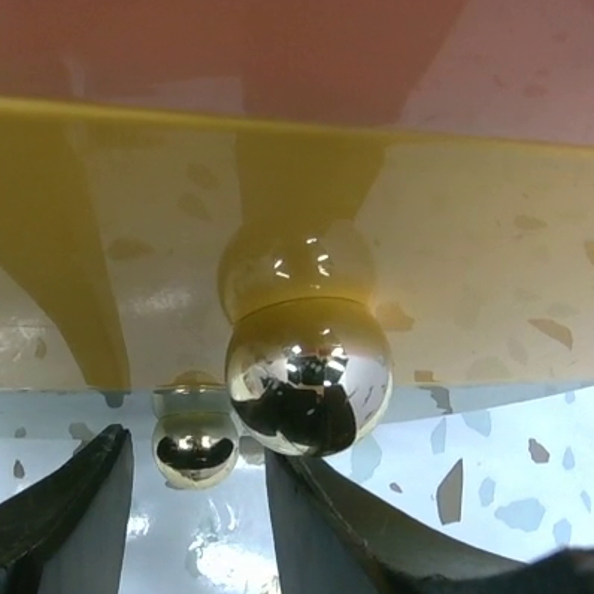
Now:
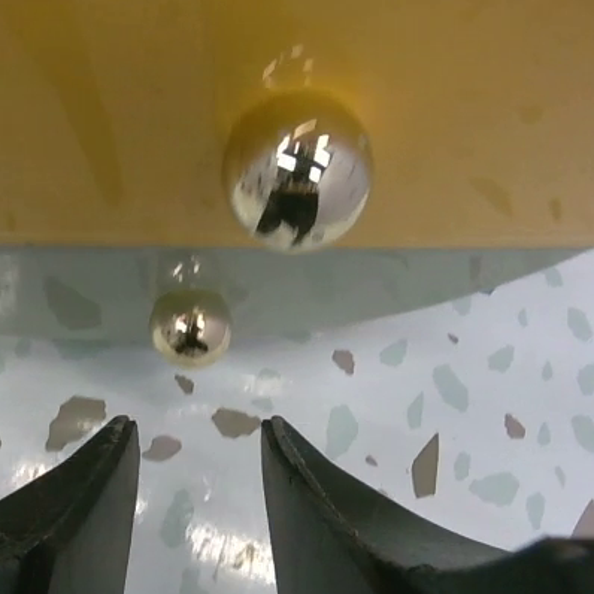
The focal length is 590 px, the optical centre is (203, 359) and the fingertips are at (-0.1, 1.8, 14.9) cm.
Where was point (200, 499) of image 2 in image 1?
[225, 528]
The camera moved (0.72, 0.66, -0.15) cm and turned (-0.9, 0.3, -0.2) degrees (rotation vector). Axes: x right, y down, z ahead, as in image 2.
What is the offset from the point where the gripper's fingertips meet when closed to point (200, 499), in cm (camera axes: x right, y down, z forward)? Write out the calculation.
Match in image 1: (225, 528)
Lens distortion: small
Without the rotation = (225, 528) rotated by (0.9, -0.3, 0.2) degrees = (221, 518)
Shift in x = 221 − 200 = 21 px
Pixels from centre = 221 − 203 = 18 px
Depth = (focal length × move right − pixels from centre × move ahead) ÷ shift = (590 × 0.72 − 18 × (-0.15)) ÷ 21 = (424.8 − (-2.7)) ÷ 21 = 427.5 ÷ 21 = 20.4 cm
Right of the camera = (x − centre x) × depth ÷ focal length = (200 − 203) × 20.4 ÷ 590 = -0.1 cm
Down from the camera = (y − centre y) × depth ÷ focal length = (499 − 359) × 20.4 ÷ 590 = 4.8 cm
Offset = (right, down, depth) − fingertips = (-0.1, 4.8, 20.4) − (-0.1, 1.8, 14.9) = (0.0, 3.0, 5.5) cm
Is that point where the fingertips would close? no
